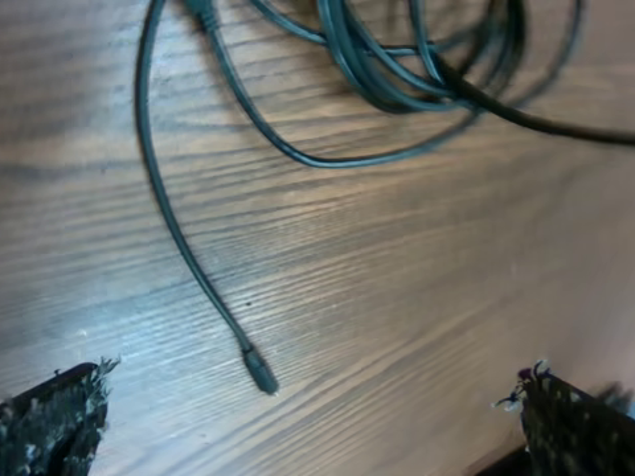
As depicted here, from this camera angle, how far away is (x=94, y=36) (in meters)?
0.155

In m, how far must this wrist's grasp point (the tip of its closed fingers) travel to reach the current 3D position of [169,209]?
0.122

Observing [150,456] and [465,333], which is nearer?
[150,456]

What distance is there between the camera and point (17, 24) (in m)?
0.144

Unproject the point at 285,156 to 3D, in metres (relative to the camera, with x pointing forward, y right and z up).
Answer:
(0.206, -0.016, 0.039)

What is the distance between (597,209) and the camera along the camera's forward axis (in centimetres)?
35.5

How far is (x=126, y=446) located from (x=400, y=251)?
0.603ft

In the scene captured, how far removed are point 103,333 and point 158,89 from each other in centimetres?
11.0

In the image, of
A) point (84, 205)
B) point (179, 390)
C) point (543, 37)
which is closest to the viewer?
point (84, 205)

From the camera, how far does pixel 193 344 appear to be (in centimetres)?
21.8

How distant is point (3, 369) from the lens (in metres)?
0.179

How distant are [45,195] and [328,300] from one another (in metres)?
0.149

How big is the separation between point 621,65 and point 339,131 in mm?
236

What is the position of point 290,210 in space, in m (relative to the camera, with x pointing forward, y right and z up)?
(0.218, -0.014, 0.014)

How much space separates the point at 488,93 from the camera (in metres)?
0.254

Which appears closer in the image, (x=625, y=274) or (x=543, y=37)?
(x=543, y=37)

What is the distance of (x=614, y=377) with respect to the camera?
493mm

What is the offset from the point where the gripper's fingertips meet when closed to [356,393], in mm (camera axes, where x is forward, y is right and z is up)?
(193, 27, -71)

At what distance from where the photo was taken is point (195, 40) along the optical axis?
6.74 inches

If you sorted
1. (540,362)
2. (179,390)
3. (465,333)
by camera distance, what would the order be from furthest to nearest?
1. (540,362)
2. (465,333)
3. (179,390)

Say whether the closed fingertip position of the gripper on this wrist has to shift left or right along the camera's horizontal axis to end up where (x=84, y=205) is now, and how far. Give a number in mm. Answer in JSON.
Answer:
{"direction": "left", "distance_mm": 94}

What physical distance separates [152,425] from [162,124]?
0.501 feet

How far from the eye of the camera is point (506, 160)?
0.921 ft

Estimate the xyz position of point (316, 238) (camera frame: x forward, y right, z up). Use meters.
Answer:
(0.231, 0.000, 0.000)

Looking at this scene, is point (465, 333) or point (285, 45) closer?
point (285, 45)

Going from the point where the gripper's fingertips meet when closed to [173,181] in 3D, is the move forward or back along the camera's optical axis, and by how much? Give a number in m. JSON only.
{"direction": "forward", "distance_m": 0.091}

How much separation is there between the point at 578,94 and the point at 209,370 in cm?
30.0
